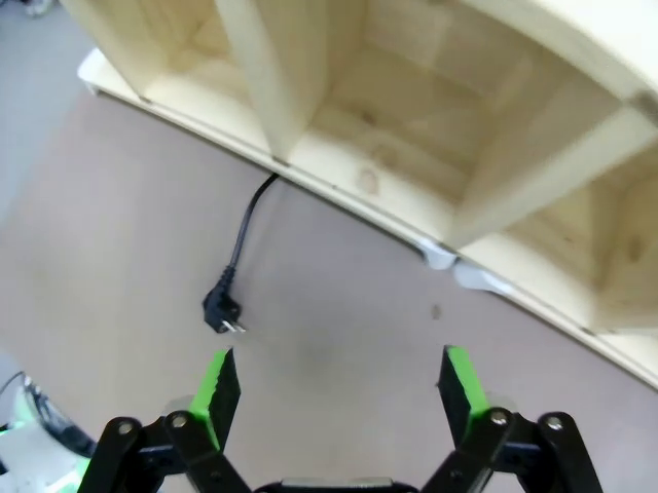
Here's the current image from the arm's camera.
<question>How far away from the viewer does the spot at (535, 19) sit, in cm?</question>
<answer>Approximately 9.2cm.</answer>
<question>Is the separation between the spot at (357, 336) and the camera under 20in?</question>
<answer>Yes.</answer>
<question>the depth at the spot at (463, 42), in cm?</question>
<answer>Approximately 31.0cm.</answer>
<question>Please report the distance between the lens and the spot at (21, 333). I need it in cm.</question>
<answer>Approximately 38.8cm.</answer>
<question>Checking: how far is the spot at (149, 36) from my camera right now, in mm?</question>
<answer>Approximately 316mm.</answer>
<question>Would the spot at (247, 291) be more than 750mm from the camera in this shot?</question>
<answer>No.</answer>
